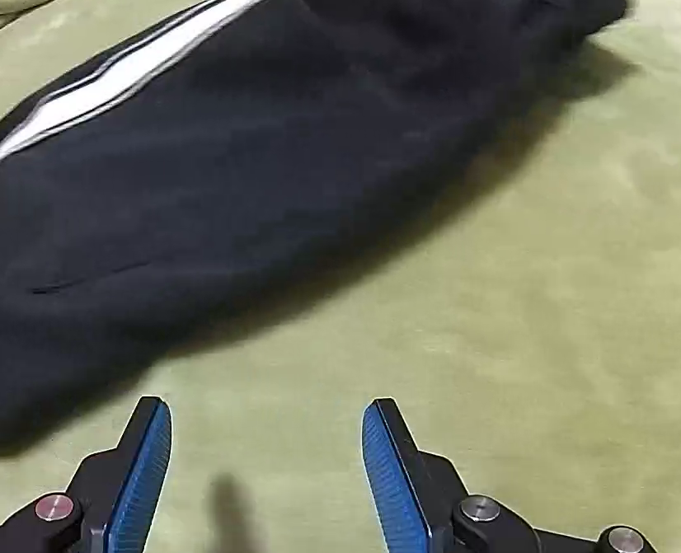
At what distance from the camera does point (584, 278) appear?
6.0in.
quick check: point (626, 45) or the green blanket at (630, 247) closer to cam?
Closer: the green blanket at (630, 247)
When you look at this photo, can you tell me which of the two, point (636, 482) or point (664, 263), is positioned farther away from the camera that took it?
Point (664, 263) is the farther one.
